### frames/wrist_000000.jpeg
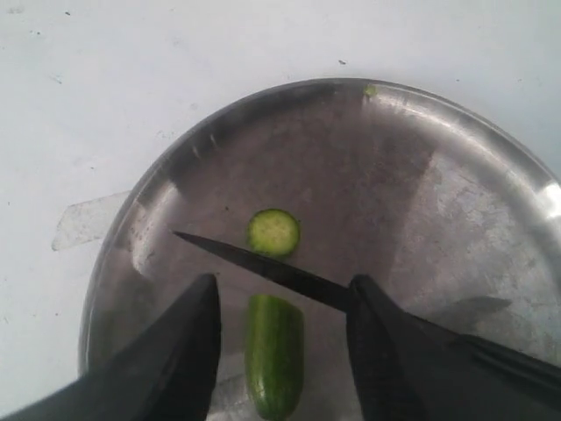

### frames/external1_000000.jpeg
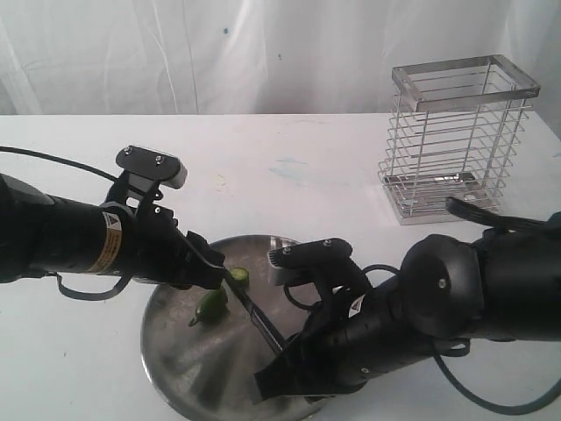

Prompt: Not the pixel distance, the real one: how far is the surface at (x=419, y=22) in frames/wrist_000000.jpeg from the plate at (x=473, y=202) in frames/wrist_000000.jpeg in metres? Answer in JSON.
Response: {"result_m": 0.129}

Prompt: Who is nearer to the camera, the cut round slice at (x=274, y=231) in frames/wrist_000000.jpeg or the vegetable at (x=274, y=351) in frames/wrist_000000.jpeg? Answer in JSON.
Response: {"result": "vegetable"}

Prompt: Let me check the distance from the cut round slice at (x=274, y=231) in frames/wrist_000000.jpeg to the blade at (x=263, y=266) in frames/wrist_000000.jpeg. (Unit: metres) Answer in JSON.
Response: {"result_m": 0.020}

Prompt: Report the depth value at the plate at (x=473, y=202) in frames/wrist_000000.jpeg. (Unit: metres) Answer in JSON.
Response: {"result_m": 0.240}

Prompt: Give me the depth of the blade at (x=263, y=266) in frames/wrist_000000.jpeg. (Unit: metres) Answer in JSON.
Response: {"result_m": 0.206}

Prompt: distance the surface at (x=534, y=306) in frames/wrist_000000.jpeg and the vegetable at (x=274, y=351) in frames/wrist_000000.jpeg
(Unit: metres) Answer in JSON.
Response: {"result_m": 0.142}

